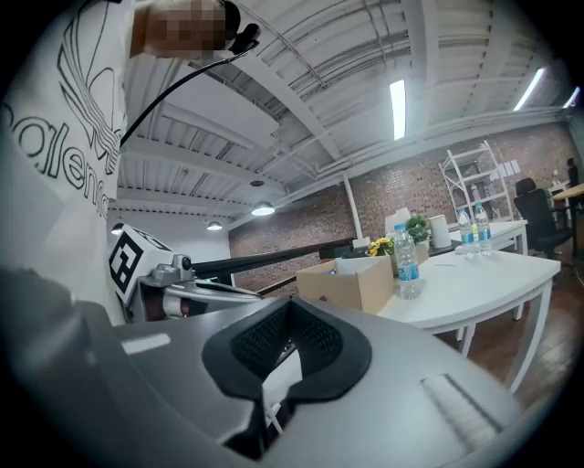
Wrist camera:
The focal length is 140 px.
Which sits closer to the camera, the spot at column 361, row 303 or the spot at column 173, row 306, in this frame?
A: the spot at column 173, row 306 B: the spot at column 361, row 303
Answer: A
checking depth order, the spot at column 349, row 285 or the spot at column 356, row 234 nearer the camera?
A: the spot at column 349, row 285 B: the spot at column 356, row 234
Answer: A
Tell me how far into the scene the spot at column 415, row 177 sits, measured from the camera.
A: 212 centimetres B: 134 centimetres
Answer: A
